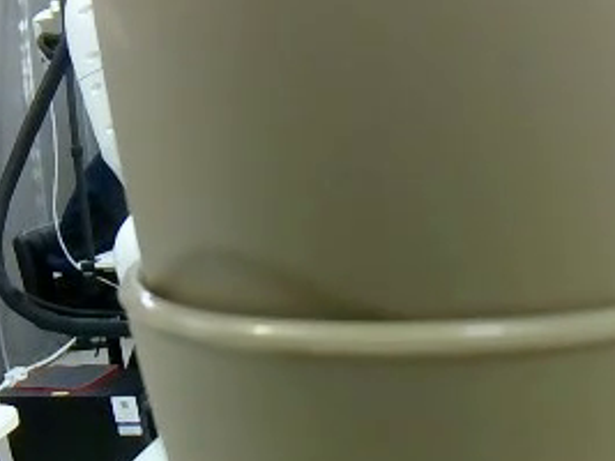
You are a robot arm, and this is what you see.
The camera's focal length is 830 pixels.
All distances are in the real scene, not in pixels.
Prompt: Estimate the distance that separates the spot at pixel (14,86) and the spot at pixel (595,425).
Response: About 4527 millimeters

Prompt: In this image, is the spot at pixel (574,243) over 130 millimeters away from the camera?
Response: No

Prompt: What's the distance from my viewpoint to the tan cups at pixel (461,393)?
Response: About 60 millimeters

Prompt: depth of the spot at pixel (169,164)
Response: About 69 millimeters

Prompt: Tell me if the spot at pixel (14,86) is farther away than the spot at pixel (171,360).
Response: Yes

